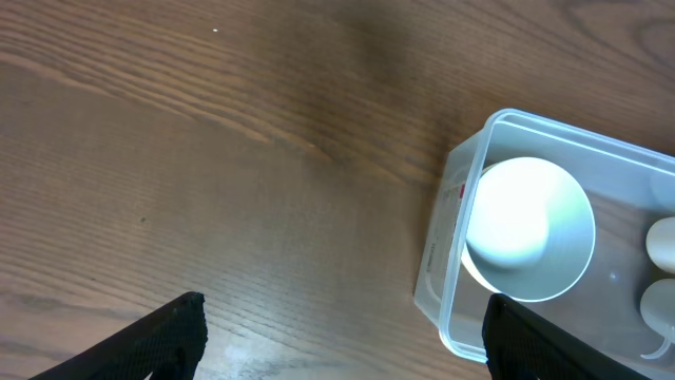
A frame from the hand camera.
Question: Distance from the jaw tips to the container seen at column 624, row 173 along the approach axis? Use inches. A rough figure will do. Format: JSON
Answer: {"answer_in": 8}

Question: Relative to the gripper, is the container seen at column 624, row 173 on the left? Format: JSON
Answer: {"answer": false}

